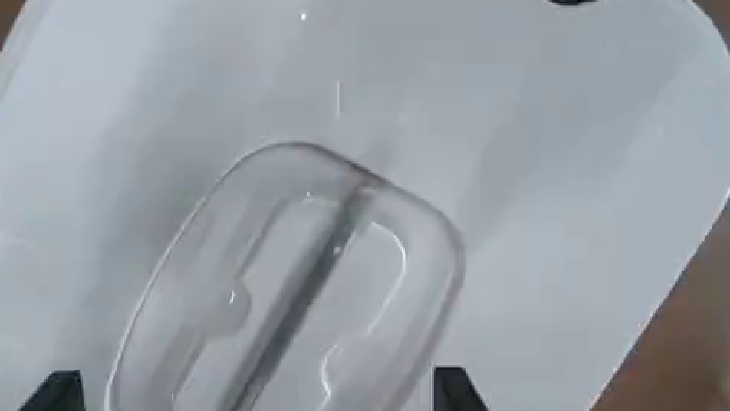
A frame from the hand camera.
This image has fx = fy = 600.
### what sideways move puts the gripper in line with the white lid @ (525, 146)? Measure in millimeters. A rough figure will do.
82 millimeters right, more or less.

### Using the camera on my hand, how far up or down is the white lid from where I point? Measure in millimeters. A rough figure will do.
A correction of 56 millimeters up.

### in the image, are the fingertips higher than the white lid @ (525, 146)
No.

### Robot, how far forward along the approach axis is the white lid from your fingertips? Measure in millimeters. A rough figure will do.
42 millimeters from the fingertips.

